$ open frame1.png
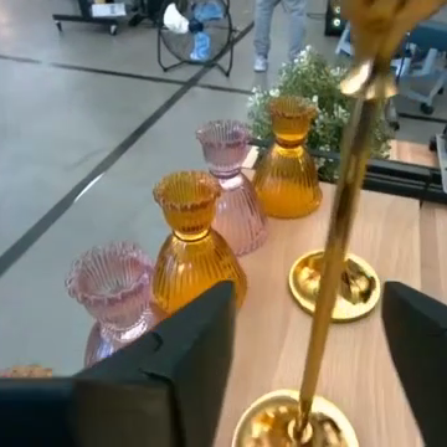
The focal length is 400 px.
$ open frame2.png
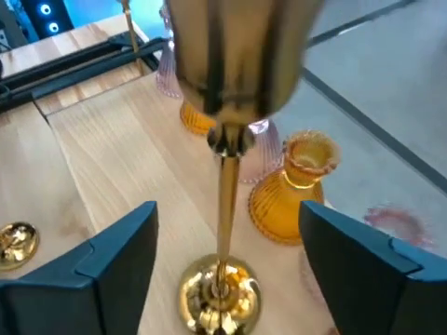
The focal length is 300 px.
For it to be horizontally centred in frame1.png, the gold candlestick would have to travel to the left.
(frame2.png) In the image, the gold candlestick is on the left.
